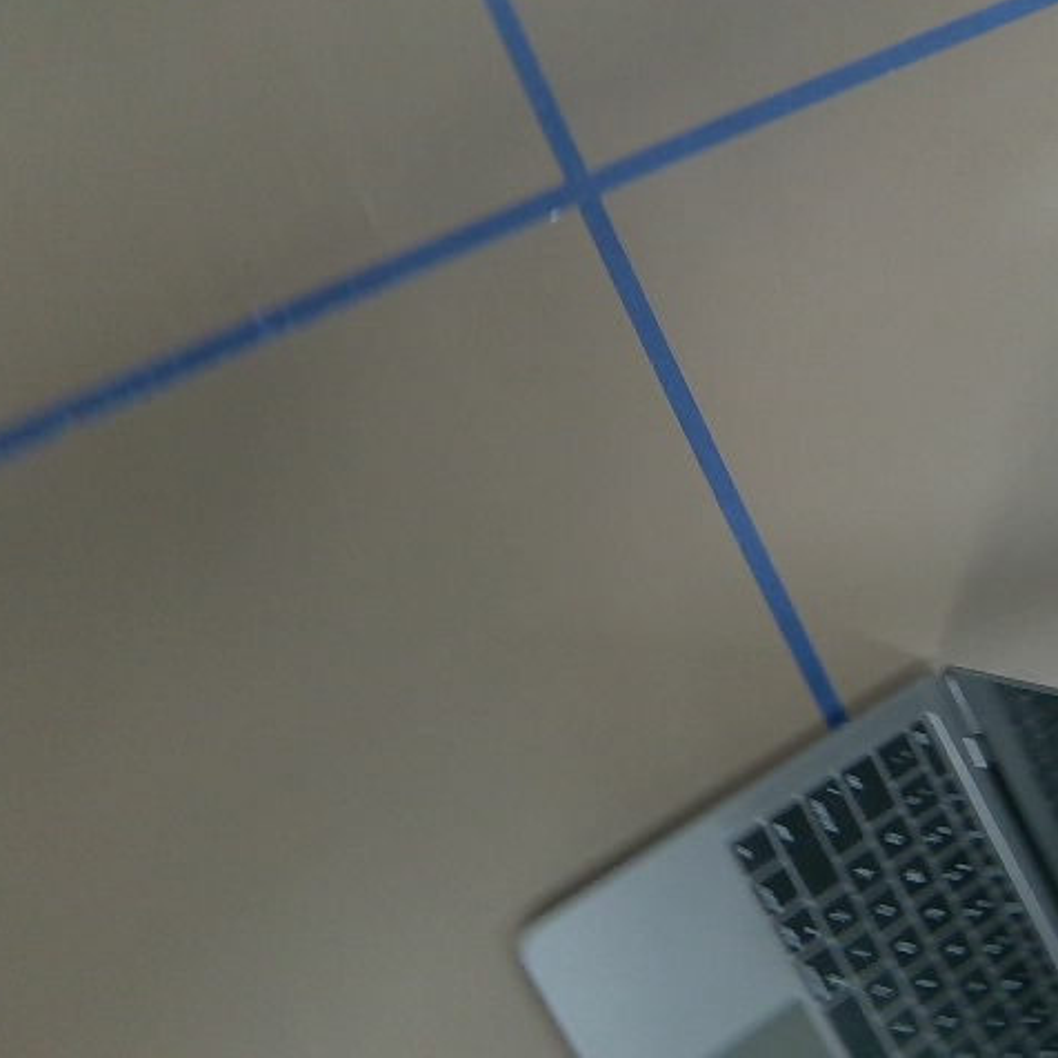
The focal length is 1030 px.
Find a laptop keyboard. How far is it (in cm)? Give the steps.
Position in the image: (883, 890)
Endpoints: (812, 992), (1012, 885)
Apparent span = sqrt((1012 - 812)**2 + (992 - 885)**2) = 227 px
True span ~ 9.7 cm
Distance = focal length * true span / apparent span = 1030 * 9.7 / 227 = 44.0 cm
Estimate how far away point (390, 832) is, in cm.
39.9
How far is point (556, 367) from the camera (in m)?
0.418
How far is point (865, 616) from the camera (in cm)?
44.0
